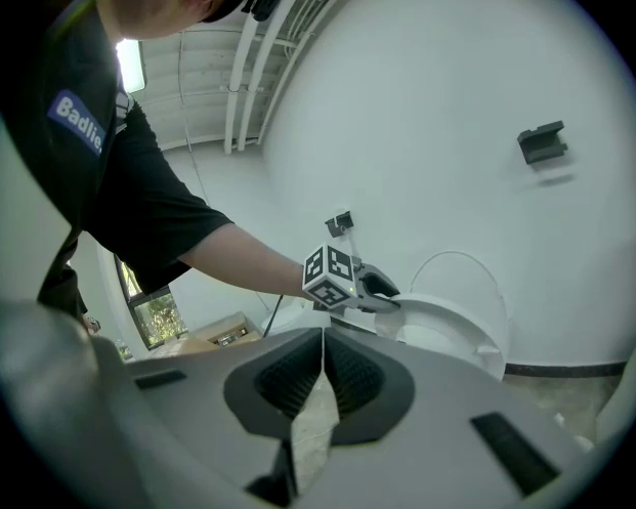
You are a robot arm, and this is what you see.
**Question:** How far does the camera sit from point (x=216, y=180)? Reply in plain English.
**Answer:** That's 5.3 feet.

**Question:** How much distance separates the camera from point (x=277, y=154)? Reply in plain English.
**Answer:** 5.0 feet, roughly.

**Question:** Please tell me the depth of point (x=181, y=315) as seen from the camera. Reply in plain English.
**Answer:** It's about 4.4 feet away.

**Question:** Point (x=288, y=322) is how far from the camera? Reply in plain English.
**Answer:** Somewhere near 4.1 feet.

**Question:** Estimate the distance that separates point (x=216, y=180) and point (x=277, y=154). Reply in plain English.
**Answer:** Looks like 2.8 feet.

**Question:** Need to know the nearer one: point (x=228, y=134) or point (x=370, y=129). Reply in plain English.
**Answer:** Point (x=370, y=129) is in front.

**Question:** i need the depth for point (x=335, y=189)
Reply in plain English.
**Answer:** It's roughly 3.4 feet from the lens.

